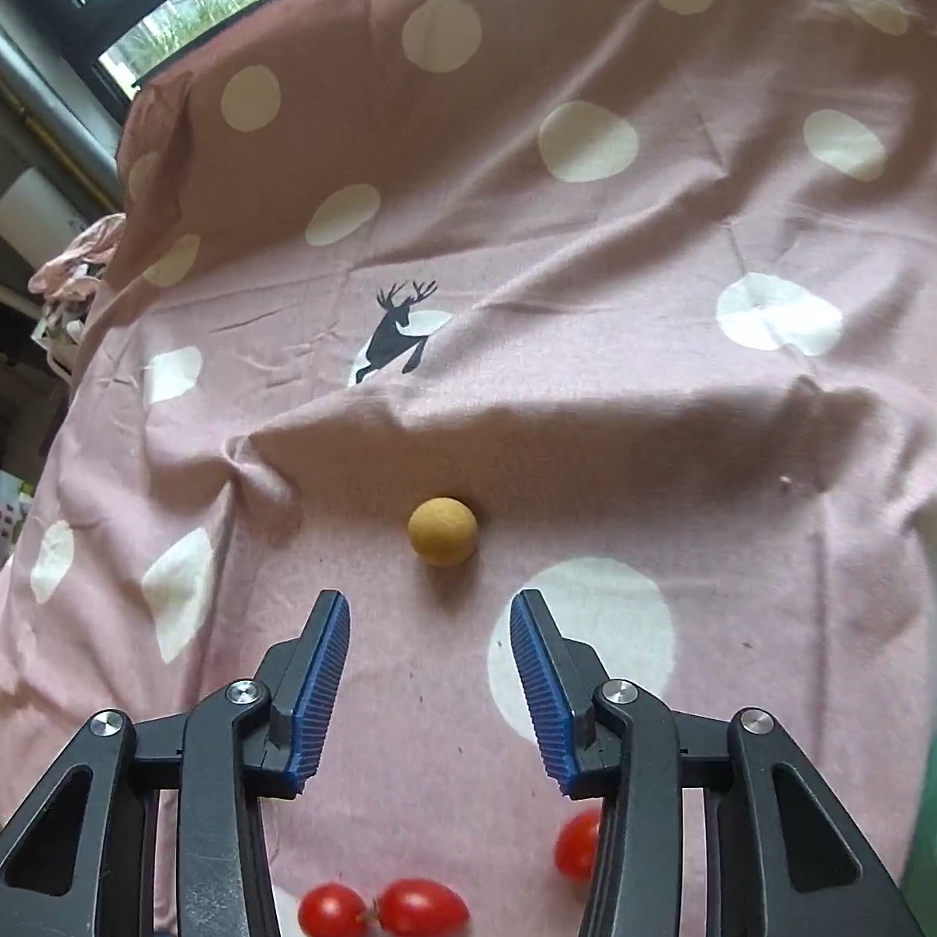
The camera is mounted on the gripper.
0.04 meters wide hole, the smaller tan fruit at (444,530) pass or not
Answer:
Yes.
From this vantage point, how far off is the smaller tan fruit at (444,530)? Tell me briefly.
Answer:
In this image, the depth of the smaller tan fruit at (444,530) is roughly 0.17 meters.
